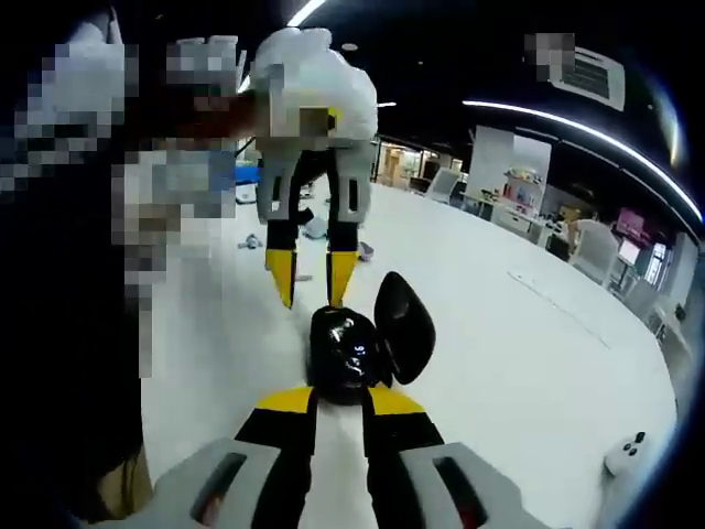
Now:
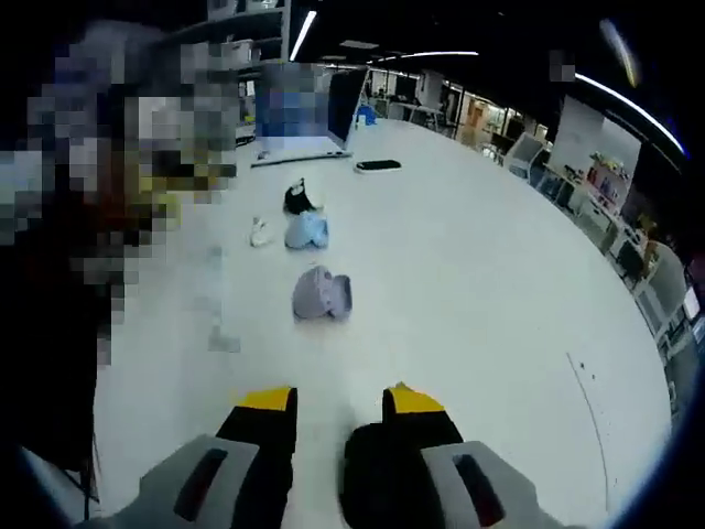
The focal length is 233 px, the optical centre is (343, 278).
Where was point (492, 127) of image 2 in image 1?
[409, 172]
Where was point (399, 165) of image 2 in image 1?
hidden
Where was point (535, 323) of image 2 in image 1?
[475, 262]
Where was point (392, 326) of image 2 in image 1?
[390, 263]
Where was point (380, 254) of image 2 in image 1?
[363, 238]
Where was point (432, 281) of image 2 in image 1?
[401, 247]
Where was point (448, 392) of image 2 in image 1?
[439, 285]
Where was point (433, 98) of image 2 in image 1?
hidden
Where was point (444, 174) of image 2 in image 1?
[382, 204]
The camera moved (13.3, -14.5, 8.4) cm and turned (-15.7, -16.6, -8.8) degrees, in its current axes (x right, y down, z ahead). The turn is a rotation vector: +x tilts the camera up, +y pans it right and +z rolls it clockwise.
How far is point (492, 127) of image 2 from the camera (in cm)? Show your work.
Match in image 1: (409, 172)
Lens distortion: too large to triangulate
Estimated depth ≈ 349.4 cm
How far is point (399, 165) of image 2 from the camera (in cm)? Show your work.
Match in image 1: hidden, so can't triangulate
Estimated depth ≈ 52.5 cm
